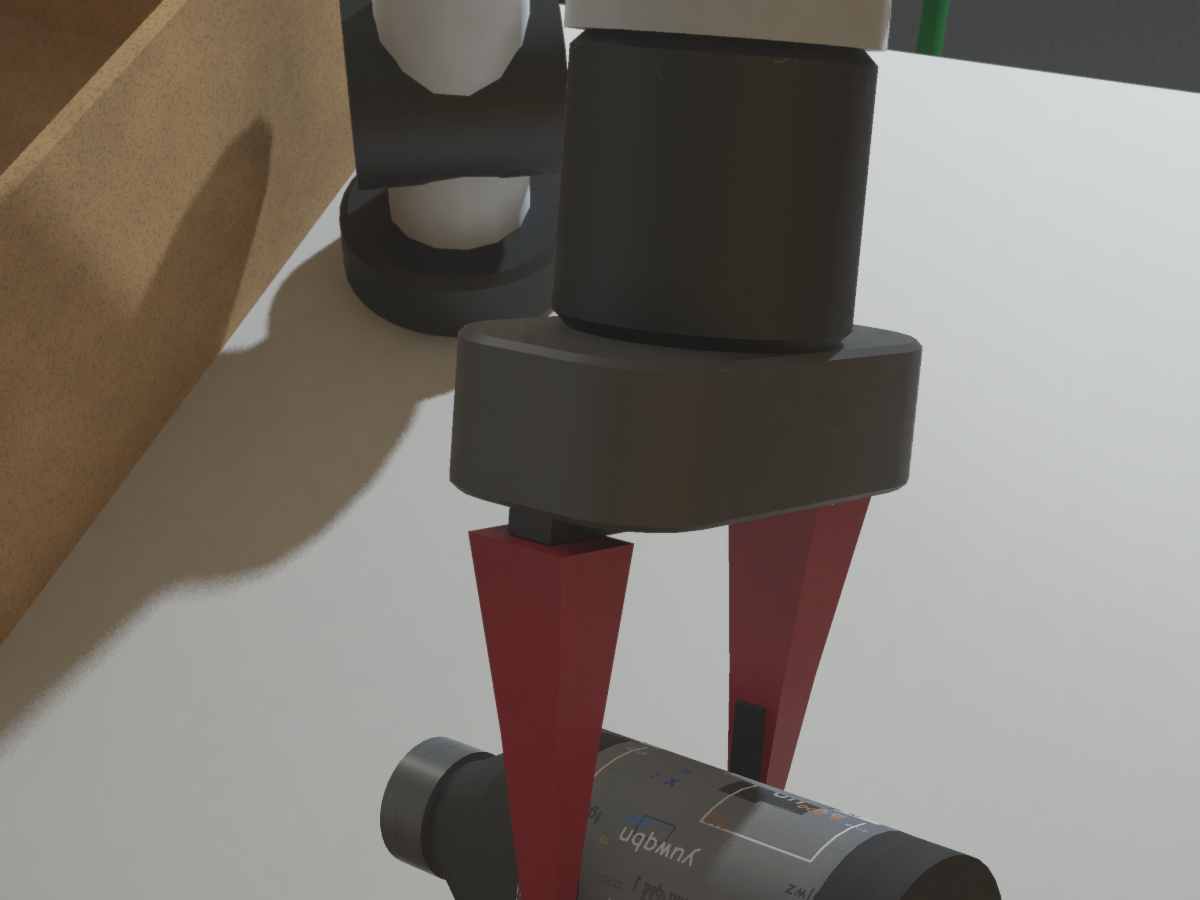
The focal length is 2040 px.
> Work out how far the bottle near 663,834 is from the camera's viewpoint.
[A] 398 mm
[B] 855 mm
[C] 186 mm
A
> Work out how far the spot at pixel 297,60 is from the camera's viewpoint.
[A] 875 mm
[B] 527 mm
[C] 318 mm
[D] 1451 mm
A
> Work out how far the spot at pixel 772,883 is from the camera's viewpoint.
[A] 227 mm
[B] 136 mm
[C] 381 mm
C
